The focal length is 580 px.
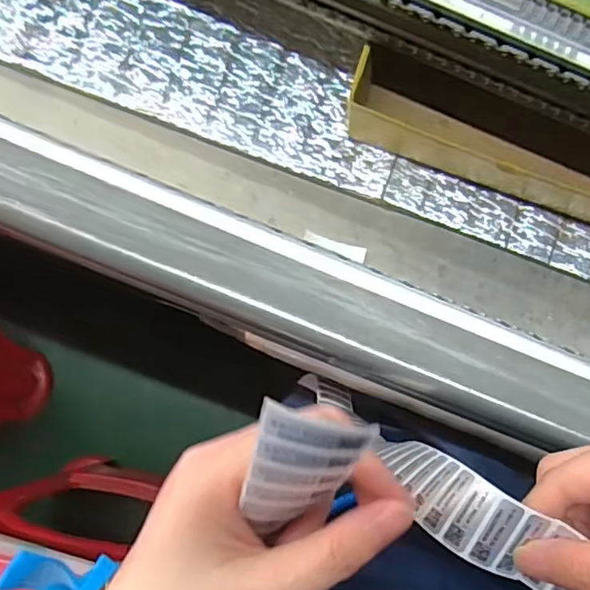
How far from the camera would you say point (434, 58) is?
1.238 feet

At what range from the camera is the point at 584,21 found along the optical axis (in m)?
0.315

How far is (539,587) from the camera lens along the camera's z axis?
198mm

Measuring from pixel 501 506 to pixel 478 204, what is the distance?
0.874ft

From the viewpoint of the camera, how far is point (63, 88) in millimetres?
471

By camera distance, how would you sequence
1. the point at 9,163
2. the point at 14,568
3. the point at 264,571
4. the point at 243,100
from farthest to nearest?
the point at 243,100 > the point at 9,163 > the point at 14,568 > the point at 264,571

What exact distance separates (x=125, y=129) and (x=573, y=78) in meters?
0.292

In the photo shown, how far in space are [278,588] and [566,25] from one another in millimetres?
312

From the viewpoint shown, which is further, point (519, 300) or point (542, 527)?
point (519, 300)

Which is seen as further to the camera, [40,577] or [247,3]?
[247,3]

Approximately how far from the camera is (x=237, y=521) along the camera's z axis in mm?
182

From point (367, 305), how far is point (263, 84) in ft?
0.710

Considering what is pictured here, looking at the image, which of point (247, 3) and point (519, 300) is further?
point (247, 3)

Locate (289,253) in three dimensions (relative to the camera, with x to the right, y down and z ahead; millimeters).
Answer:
(-1, -19, 318)

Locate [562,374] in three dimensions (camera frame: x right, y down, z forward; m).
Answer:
(0.142, 0.041, 0.289)

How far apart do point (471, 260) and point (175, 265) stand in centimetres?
20.9

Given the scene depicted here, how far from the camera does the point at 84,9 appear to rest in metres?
0.473

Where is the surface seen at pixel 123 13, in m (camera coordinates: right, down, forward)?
(-0.109, -0.183, 0.469)

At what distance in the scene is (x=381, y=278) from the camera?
31.5 cm

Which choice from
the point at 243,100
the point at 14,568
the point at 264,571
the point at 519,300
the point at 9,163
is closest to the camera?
the point at 264,571

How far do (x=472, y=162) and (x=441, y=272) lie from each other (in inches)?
3.12

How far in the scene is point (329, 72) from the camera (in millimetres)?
450

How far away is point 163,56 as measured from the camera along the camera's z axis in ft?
1.512
